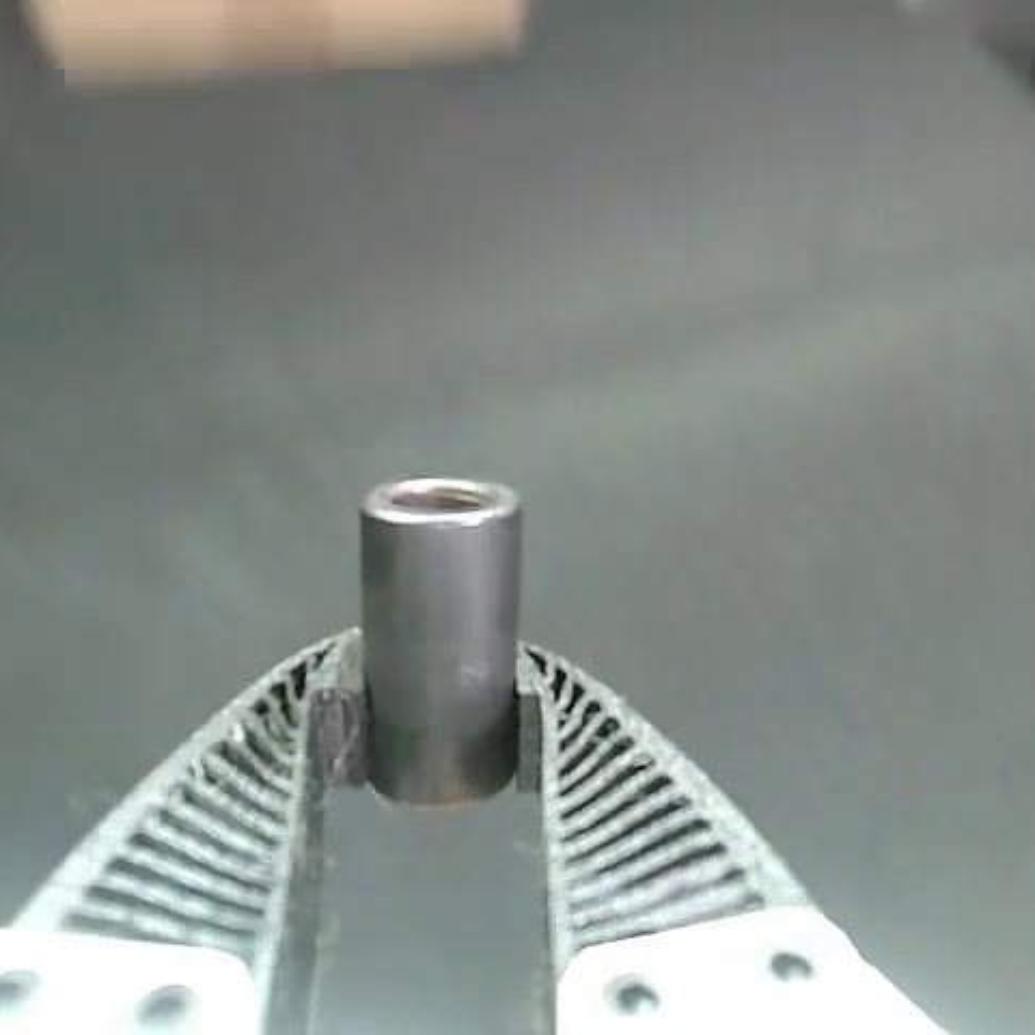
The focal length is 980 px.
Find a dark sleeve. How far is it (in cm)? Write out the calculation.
Pixel: (440, 615)
Edges: (440, 479), (440, 803)
Apparent span = 803 − 479 = 324 px
True span ≈ 4.1 cm
Depth = focal length × true span / apparent span = 980 × 4.1 / 324 = 12.4 cm
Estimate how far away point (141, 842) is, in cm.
9.3
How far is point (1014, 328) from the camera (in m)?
0.366
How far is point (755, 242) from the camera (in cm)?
37.4
